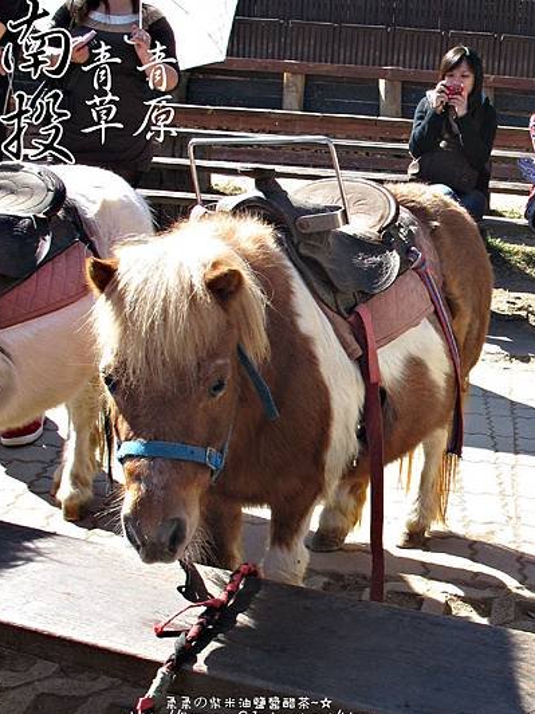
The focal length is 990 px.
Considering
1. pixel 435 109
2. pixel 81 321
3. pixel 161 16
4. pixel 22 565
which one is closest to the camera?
pixel 22 565

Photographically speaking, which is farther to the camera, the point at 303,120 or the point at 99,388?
the point at 303,120

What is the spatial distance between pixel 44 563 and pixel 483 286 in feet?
6.44

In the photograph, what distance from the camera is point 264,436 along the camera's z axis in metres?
2.34

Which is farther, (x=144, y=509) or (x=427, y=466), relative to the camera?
(x=427, y=466)

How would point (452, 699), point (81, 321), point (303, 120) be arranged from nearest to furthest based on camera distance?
point (452, 699) < point (81, 321) < point (303, 120)

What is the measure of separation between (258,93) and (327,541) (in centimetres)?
901

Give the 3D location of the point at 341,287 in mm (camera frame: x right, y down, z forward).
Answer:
(194, -181, 2601)

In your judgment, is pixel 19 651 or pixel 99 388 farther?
pixel 99 388

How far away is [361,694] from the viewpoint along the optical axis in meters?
1.81

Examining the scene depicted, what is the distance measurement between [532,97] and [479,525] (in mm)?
6859

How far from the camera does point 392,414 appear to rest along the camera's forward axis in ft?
9.27

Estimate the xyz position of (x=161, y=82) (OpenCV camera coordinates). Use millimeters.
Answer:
(-458, -1184, 4287)

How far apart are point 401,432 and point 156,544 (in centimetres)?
120

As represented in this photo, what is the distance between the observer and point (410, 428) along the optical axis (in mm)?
2962

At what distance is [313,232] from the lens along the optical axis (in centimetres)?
258

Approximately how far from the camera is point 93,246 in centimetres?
323

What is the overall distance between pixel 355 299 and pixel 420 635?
97cm

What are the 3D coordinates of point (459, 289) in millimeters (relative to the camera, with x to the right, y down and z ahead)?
(661, -233, 3416)

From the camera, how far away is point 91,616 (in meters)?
2.07

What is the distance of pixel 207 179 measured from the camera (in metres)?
7.83

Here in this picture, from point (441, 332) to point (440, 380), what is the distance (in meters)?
0.17

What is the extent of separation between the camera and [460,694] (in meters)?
1.81
